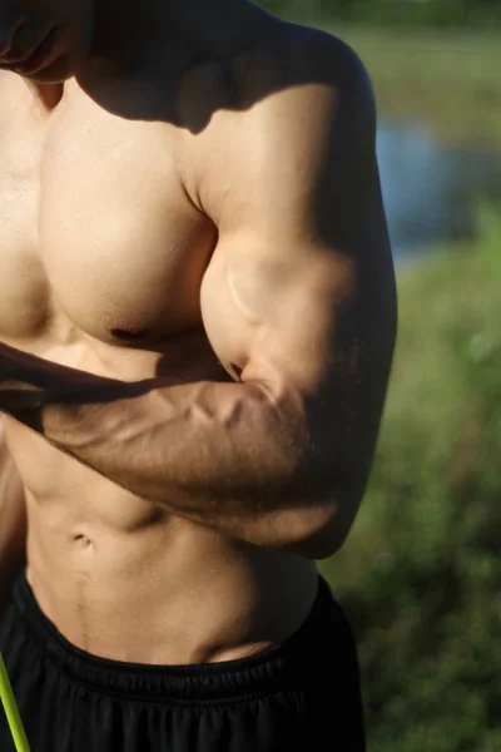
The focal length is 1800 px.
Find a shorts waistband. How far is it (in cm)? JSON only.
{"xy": [183, 677], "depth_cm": 178.4}
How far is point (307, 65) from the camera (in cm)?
153.1
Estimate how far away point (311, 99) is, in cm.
150.9
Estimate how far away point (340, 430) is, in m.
1.47
